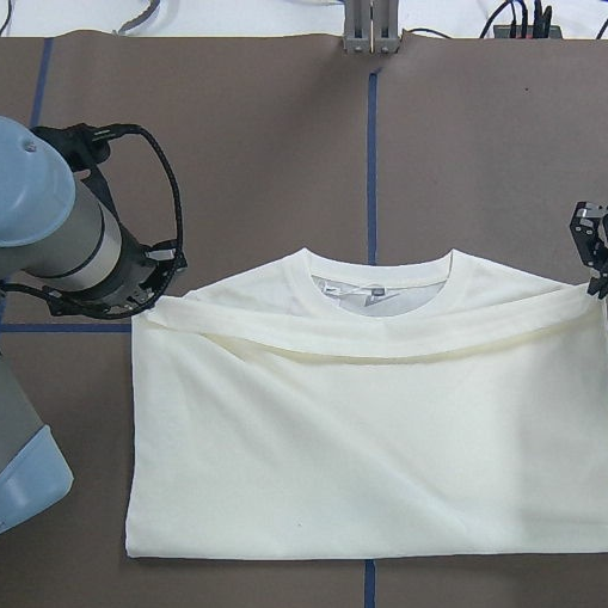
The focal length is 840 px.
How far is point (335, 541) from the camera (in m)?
0.797
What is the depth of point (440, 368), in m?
0.870
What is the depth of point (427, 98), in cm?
101.4
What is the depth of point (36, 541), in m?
0.817
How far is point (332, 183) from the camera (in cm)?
97.1
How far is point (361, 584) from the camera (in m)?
0.800
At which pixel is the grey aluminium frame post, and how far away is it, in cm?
(370, 25), 98.9 cm
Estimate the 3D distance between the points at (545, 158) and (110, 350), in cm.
54.1
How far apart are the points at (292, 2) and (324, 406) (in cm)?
69.2
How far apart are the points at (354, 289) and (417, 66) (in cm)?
32.6
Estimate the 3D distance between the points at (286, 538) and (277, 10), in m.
0.815
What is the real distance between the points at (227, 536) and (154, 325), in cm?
22.2
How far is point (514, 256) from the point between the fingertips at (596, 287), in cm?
14.1
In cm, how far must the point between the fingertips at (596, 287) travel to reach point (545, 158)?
24.1
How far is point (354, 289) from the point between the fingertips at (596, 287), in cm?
25.7
